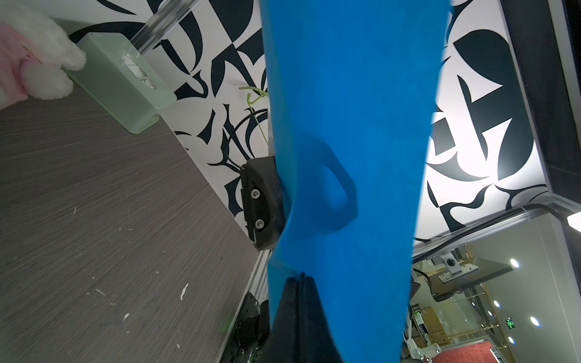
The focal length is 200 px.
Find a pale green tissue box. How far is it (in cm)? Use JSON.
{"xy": [118, 78], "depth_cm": 45.7}
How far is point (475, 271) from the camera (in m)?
0.610
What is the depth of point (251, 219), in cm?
16.0
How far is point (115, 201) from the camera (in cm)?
41.5
